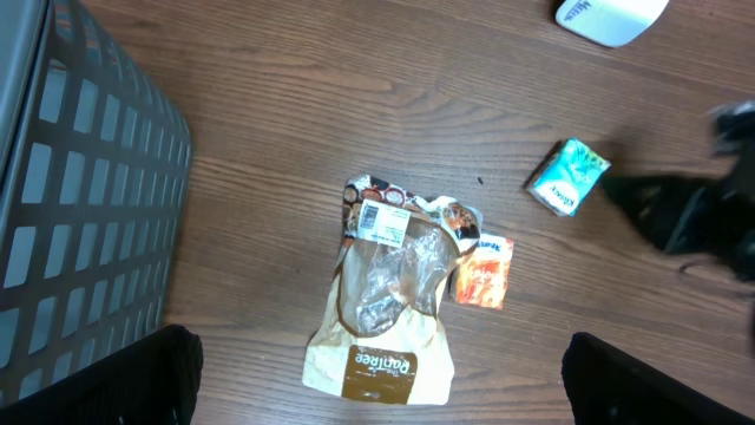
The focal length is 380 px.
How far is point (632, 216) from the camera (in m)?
0.39
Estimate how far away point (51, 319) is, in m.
0.19
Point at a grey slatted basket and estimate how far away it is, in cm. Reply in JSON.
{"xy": [96, 139], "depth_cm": 20.6}
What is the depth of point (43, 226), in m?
0.17
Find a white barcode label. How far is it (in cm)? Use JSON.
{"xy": [383, 218], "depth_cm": 37.9}
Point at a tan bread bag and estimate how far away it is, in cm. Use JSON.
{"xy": [379, 358], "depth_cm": 37.4}
